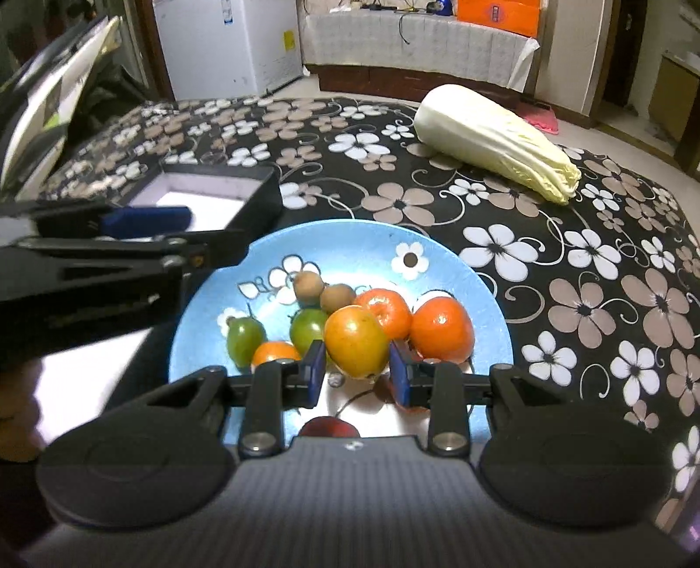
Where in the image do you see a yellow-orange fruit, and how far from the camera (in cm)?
[356, 341], 13.4 cm

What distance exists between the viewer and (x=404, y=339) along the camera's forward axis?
187 mm

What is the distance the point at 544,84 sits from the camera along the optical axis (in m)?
1.503

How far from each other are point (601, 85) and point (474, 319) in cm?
215.2

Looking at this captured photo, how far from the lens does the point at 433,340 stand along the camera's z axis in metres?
0.174

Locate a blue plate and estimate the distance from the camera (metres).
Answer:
[435, 248], 0.226 metres

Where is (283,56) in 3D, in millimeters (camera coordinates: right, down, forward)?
(-470, -1394, 1762)

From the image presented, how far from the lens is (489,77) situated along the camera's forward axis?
52.65 inches

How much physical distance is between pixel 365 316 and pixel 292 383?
55mm

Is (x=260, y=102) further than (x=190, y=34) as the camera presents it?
No

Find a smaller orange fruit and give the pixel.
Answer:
(275, 351)

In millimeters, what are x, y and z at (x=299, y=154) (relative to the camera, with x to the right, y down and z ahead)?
(-69, -144, 387)

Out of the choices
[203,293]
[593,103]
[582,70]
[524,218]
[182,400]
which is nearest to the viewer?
[182,400]

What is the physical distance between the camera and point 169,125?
51.3cm

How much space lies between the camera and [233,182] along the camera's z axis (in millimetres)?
309

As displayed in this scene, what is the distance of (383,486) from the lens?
4.5 cm

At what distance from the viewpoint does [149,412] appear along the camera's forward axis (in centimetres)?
5.7

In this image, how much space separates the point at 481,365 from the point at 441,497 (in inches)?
6.03

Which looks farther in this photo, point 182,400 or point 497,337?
point 497,337

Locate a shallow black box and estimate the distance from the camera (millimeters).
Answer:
[258,192], 255 millimeters

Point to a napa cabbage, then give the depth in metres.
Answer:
[494,135], 0.304 metres

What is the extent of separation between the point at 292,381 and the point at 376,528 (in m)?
0.064
